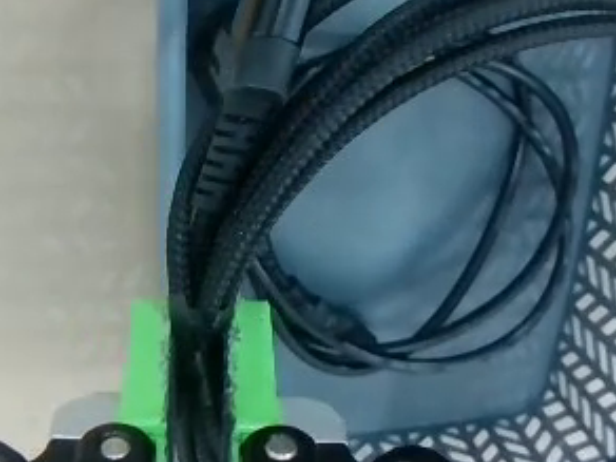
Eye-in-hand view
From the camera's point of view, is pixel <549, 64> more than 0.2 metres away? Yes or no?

Yes

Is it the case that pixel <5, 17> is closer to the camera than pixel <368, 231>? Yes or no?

Yes

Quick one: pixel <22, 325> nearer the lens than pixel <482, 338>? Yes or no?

Yes

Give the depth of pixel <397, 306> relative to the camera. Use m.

0.368

